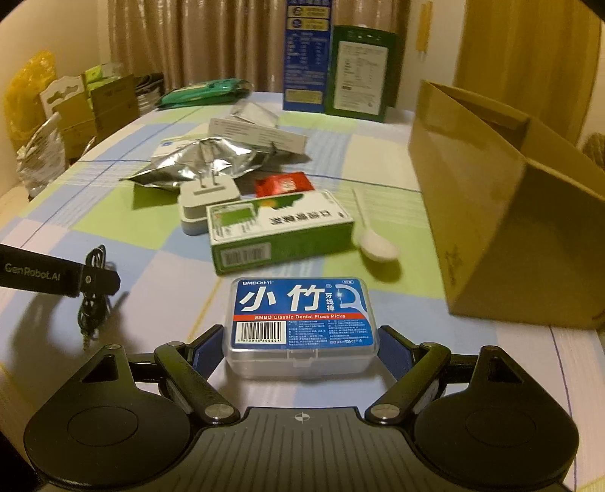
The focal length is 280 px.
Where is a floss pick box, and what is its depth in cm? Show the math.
Pixel: (303, 322)
Edge pixels: (225, 327), (377, 327)
Apparent size = 377 - 225 = 152 px
Physical size ~ 7.3 cm
Depth = focal length * physical size / apparent size = 280 * 7.3 / 152 = 13.4 cm
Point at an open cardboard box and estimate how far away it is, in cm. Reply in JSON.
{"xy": [503, 212], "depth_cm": 13.0}
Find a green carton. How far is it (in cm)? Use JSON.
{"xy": [280, 231], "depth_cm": 20.8}
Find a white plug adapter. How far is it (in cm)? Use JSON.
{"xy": [198, 200], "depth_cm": 24.1}
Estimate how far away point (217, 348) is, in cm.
12.0
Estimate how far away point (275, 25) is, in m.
1.068
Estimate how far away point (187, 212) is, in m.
0.237
